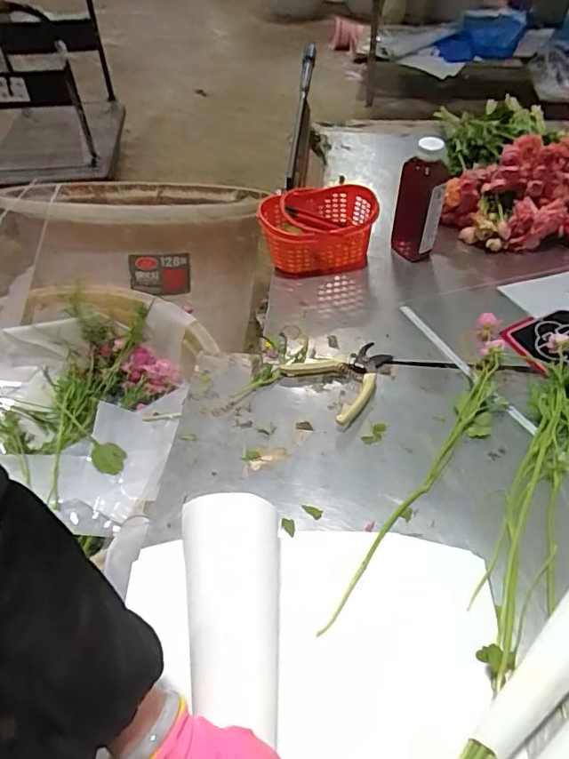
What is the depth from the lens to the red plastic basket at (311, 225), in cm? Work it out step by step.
Opposite edges: (257, 216), (378, 216)
True size across the view ≈ 21.1 cm
Size in the image = 378 − 257 = 121 px
Focal length ≈ 530 px
Depth = focal length × true size ÷ size in the image = 530 × 21.1 ÷ 121 = 92.4 cm
